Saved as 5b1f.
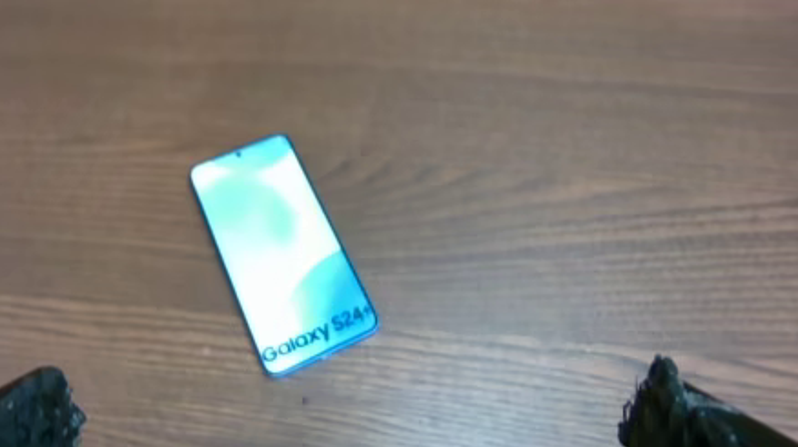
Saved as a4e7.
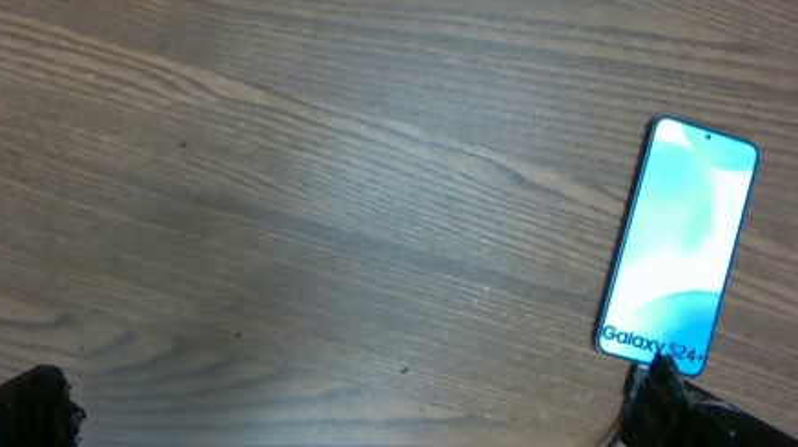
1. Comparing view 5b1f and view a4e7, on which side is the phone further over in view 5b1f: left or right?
left
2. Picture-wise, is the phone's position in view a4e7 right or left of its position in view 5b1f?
right
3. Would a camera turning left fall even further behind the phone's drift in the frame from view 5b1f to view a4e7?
yes
